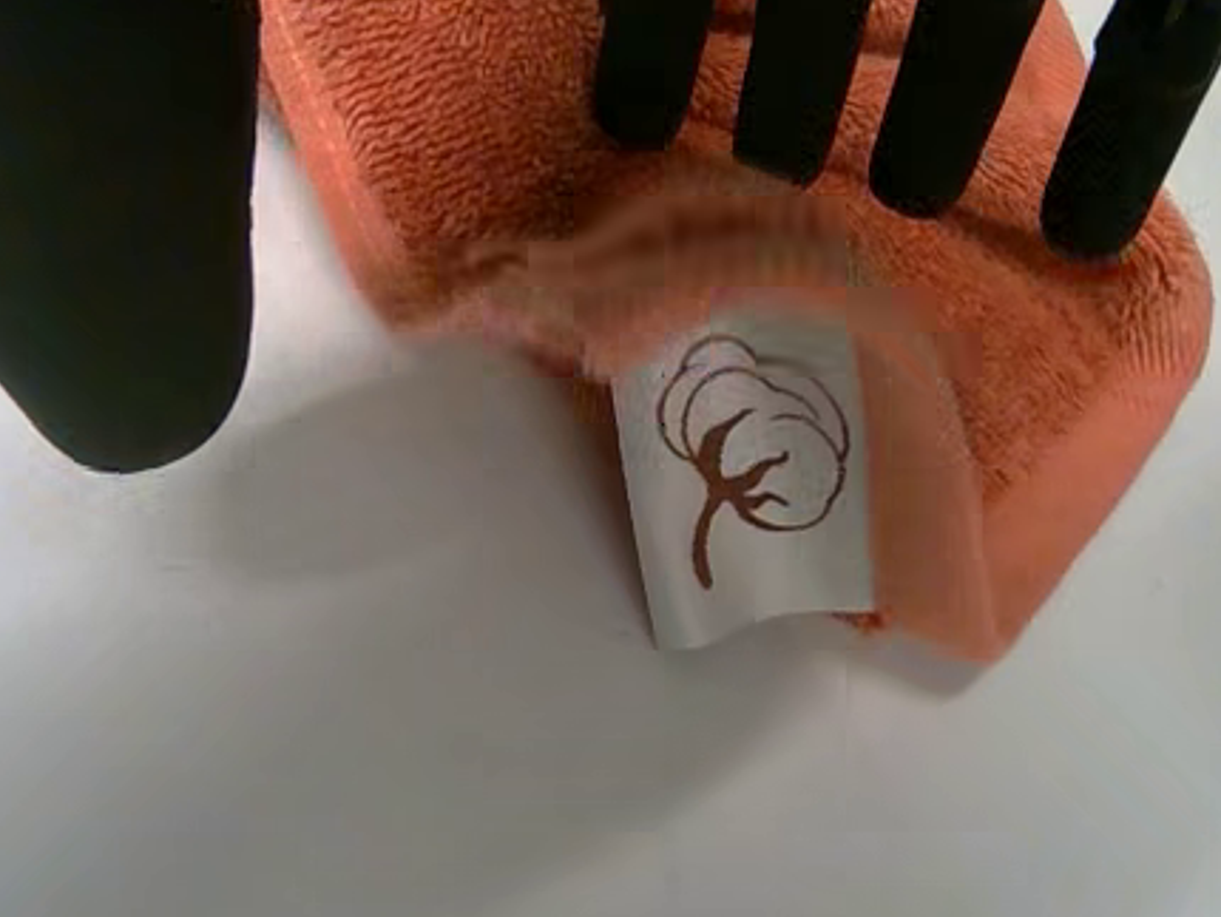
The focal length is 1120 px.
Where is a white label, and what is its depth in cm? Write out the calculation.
Location: (753, 478)
Endpoints: (629, 495), (866, 450)
Size in pixels = √((866 − 629)² + (495 − 450)²) = 241 px
Real size ≈ 3.7 cm
Distance = focal length × real size ÷ size in pixels = 1120 × 3.7 ÷ 241 = 17.2 cm
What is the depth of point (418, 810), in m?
0.144
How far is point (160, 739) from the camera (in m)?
0.139
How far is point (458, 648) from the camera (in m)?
0.155
